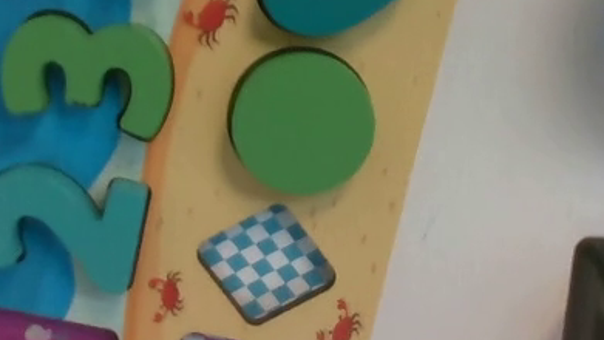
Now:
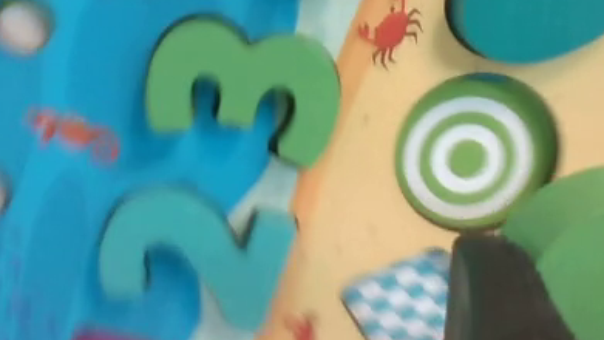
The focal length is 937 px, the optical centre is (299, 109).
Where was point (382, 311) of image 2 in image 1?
[238, 266]
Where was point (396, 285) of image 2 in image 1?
[248, 241]
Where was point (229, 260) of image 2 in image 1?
[89, 227]
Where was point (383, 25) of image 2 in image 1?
[205, 11]
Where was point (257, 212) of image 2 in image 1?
[112, 183]
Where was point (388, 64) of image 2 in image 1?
[212, 44]
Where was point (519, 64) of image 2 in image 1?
[321, 35]
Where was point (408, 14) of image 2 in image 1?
[225, 0]
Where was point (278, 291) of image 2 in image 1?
[141, 255]
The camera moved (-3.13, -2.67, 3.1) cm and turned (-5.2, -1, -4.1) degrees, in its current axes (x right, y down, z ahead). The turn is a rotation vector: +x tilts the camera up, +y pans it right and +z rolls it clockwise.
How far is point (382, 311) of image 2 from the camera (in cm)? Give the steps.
Match in image 1: (238, 266)
Lens distortion: small
Corrected for the turn = (238, 266) rotated by (5.2, 1, 4.1) degrees = (247, 175)
Shift in y = 175 - 311 = -136 px
Pixels from centre = 175 - 109 = 66 px
Depth = (focal length * move down - pixels from centre * move ahead) / shift = (937 * (-2.67) - 66 * 3.1) / (-136) = (-2501.79 - 204.6) / (-136) = -2706.39 / (-136) = 19.9 cm
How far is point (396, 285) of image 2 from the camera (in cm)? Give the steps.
Match in image 1: (248, 241)
Lens distortion: small
Corrected for the turn = (248, 241) rotated by (5.2, 1, 4.1) degrees = (259, 152)
Shift in x = 259 - 396 = -137 px
Pixels from centre = 259 - 299 = -40 px
Depth = (focal length * move right - pixels from centre * move ahead) / shift = (937 * (-3.13) - (-40) * 3.1) / (-137) = (-2932.81 - (-124)) / (-137) = -2808.81 / (-137) = 20.5 cm
